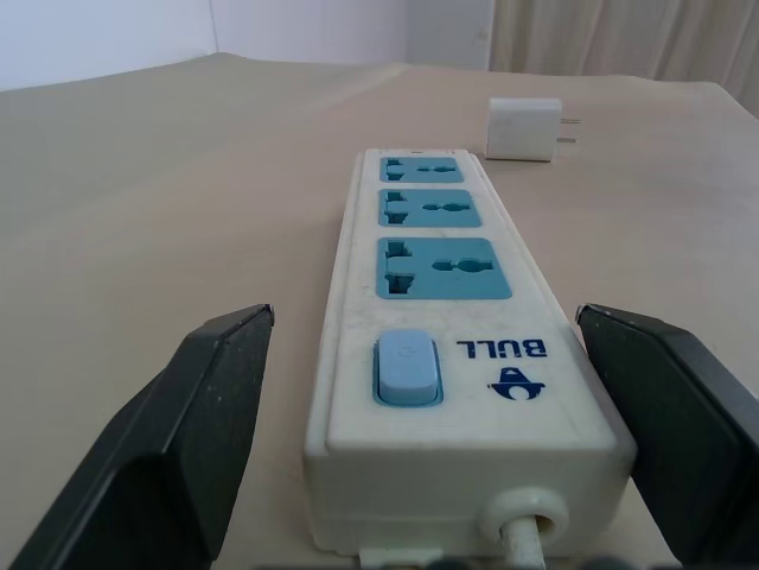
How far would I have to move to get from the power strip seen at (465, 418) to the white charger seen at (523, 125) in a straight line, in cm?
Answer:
Around 25.9 cm
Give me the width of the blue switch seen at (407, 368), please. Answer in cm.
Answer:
Around 1.2 cm
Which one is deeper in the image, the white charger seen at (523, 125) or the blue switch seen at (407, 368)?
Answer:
The white charger
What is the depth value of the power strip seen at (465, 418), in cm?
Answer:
Around 8.1 cm
